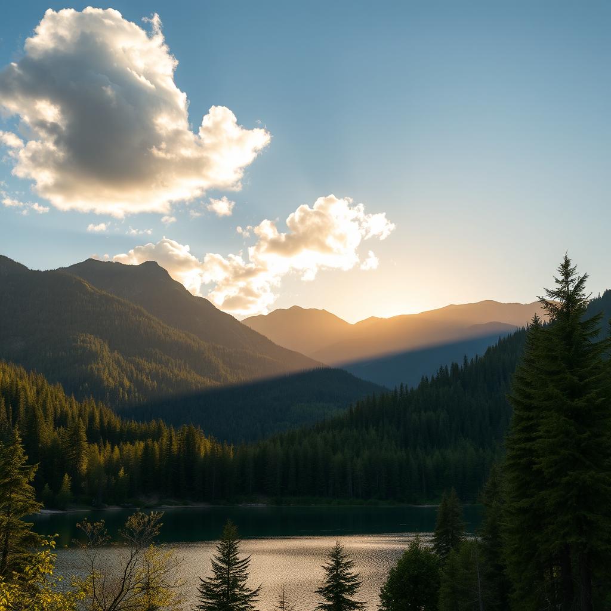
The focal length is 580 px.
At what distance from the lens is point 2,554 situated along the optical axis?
38.7 meters

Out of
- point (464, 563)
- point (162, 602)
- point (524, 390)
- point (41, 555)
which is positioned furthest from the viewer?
point (464, 563)

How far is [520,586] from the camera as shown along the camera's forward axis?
31078 mm

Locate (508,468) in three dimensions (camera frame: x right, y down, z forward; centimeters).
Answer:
(1142, 920, 3272)

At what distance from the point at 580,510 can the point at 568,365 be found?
7153mm

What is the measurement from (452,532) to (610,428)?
104 feet

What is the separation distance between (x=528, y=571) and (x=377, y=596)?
1393 inches

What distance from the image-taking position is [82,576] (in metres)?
67.9

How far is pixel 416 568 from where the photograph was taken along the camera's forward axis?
48969 millimetres

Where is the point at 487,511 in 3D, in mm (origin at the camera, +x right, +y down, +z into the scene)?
(14544, 16449, 46312)

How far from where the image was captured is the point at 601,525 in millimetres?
26906

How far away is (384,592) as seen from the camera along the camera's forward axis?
49938 mm

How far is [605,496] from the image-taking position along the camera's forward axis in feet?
90.8

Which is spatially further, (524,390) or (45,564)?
(524,390)

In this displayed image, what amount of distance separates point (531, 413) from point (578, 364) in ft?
12.9

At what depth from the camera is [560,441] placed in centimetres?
2853

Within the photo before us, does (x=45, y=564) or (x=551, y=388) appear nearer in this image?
(x=45, y=564)

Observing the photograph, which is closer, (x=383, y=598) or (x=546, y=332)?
(x=546, y=332)

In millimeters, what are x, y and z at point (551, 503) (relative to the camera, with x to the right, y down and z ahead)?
(11970, 9643, 28297)

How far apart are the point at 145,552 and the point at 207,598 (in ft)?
53.1

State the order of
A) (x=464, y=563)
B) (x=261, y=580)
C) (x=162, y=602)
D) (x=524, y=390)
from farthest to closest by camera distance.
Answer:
(x=261, y=580), (x=464, y=563), (x=524, y=390), (x=162, y=602)

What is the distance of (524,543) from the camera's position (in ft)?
101

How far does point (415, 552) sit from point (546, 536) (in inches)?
898
